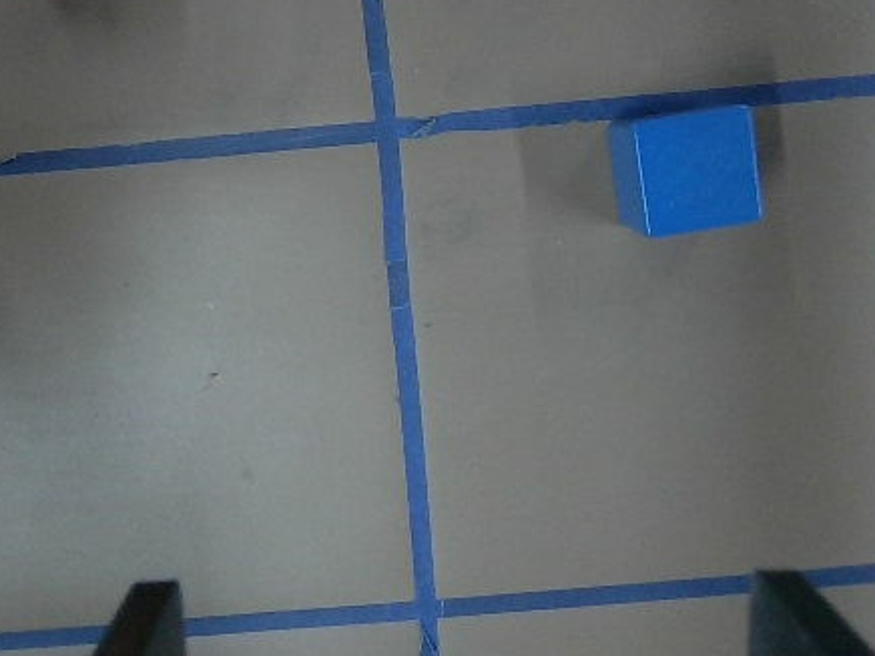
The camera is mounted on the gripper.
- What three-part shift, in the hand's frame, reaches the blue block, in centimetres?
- right 10.9cm, then up 7.0cm, then forward 23.8cm
